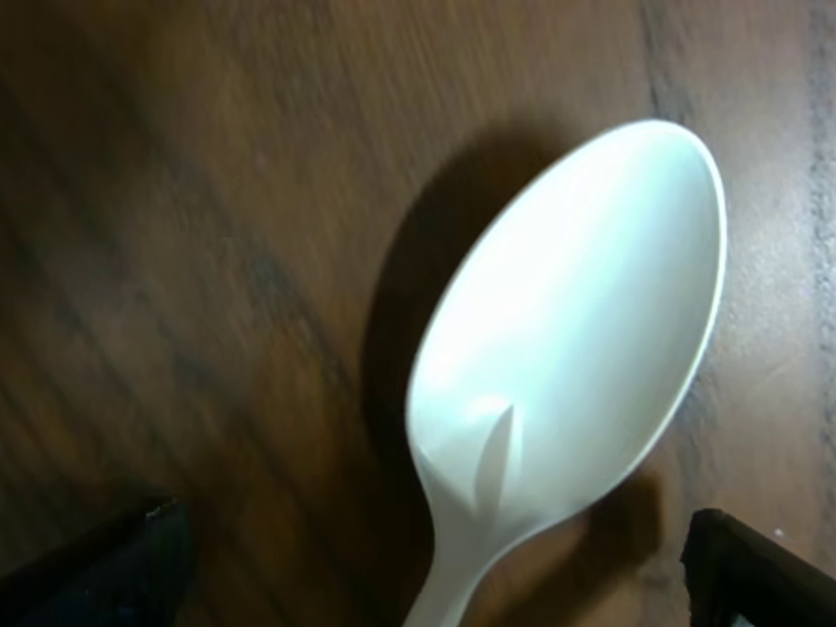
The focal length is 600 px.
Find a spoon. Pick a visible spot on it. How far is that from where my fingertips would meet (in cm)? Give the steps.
Where the fingertips would meet: pixel (432, 552), depth ≈ 9.5 cm
Spoon: pixel (570, 331), depth ≈ 8.6 cm
Ahead = object depth − fingertip depth = 8.6 − 9.5 = -0.9 cm
Right of the fingertips ≈ 2.0 cm
Down from the fingertips ≈ -3.5 cm
Straight-line distance = √(ahead² + right² + down²) = √((-0.9)² + 2.0² + (-3.5)²) = 4.1 cm
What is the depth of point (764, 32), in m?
0.083
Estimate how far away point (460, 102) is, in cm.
8.3
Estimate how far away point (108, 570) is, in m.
0.073
